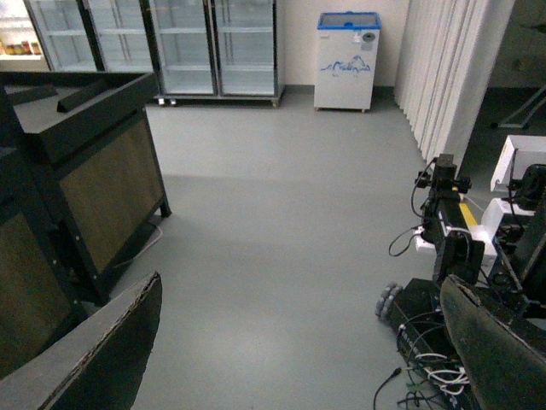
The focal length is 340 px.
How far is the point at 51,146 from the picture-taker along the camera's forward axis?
99.7cm

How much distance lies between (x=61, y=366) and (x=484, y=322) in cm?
9.3

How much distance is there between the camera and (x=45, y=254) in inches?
39.75

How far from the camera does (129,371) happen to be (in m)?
0.082

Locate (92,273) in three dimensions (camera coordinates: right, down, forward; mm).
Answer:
(-628, 224, 1172)

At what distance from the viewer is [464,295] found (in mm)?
90

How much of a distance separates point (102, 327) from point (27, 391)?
17 mm

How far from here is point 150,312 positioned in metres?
0.091

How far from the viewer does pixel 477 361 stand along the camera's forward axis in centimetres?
8.5

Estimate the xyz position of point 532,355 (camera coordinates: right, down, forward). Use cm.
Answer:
(5.4, 3.0, 7.0)

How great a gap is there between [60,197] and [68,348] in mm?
1153

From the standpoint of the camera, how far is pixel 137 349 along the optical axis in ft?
0.279

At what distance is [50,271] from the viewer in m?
1.025
